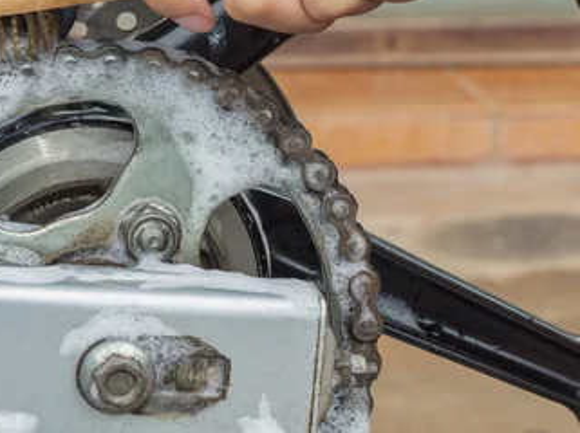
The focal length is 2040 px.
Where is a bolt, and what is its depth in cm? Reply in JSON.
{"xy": [116, 376], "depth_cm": 71.8}
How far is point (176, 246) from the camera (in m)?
0.756
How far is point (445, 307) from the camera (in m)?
0.849
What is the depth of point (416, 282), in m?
0.847
